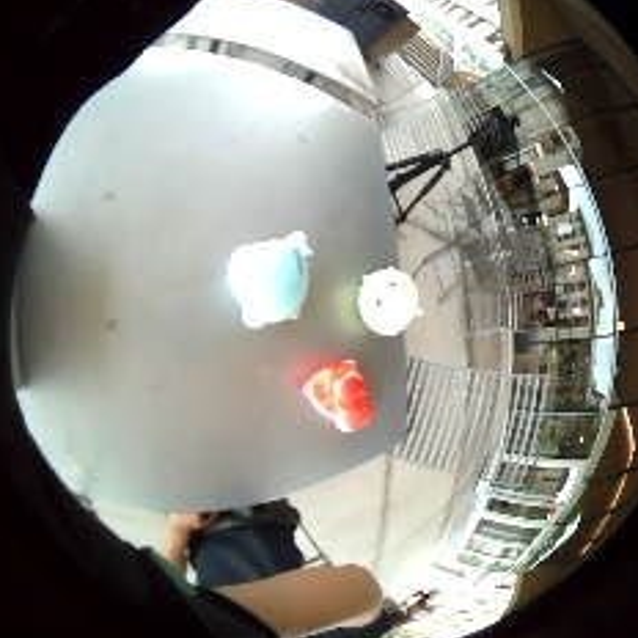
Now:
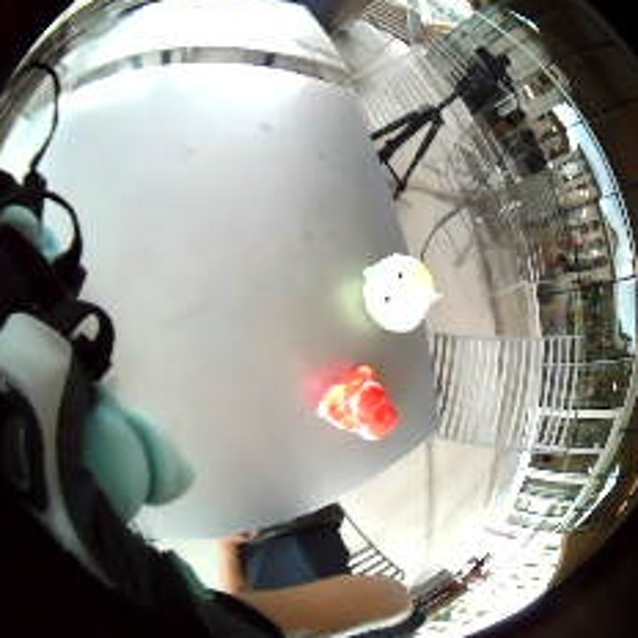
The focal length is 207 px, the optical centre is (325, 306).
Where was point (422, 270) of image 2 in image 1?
[411, 286]
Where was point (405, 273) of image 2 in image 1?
[398, 283]
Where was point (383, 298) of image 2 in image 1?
[375, 301]
